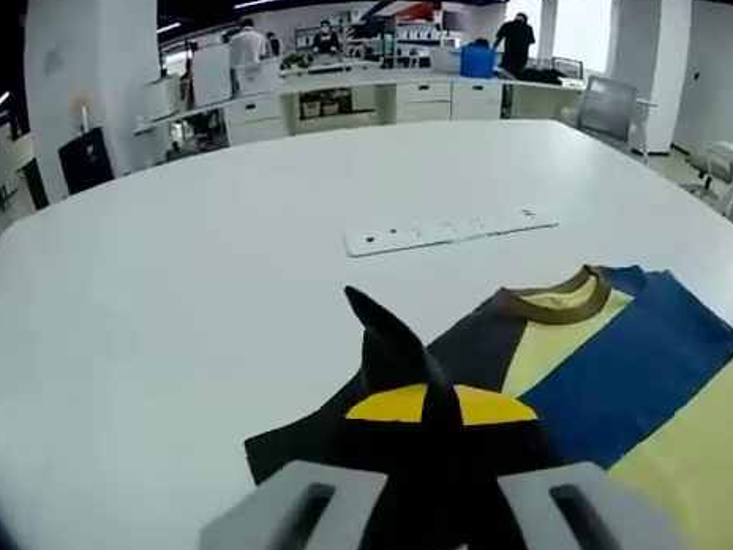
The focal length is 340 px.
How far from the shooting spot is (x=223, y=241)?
45.5cm

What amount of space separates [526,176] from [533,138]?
11.82 inches

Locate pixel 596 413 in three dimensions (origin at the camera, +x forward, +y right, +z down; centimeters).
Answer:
(19.0, 16.3, 10.9)

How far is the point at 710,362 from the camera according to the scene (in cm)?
18.2

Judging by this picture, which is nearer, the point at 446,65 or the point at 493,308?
the point at 493,308

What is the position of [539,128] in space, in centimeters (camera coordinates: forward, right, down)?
(82.5, 50.1, -43.6)

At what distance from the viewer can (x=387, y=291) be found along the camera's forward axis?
0.343 metres

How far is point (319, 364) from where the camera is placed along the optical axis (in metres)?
0.279

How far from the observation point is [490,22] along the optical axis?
508.0 centimetres

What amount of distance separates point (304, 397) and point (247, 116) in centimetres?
210.6

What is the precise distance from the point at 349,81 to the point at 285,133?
0.570 meters

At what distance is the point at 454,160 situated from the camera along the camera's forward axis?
62.5 centimetres

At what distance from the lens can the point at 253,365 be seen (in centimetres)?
28.2

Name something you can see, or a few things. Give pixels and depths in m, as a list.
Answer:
- long white power strip (451,233): 0.415 m
- blue bin (476,60): 2.035 m
- brown collar (560,299): 0.291 m

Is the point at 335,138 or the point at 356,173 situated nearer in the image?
the point at 356,173

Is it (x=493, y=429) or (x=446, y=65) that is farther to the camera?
(x=446, y=65)

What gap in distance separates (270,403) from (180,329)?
151 millimetres

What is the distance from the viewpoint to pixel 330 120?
165.82 inches
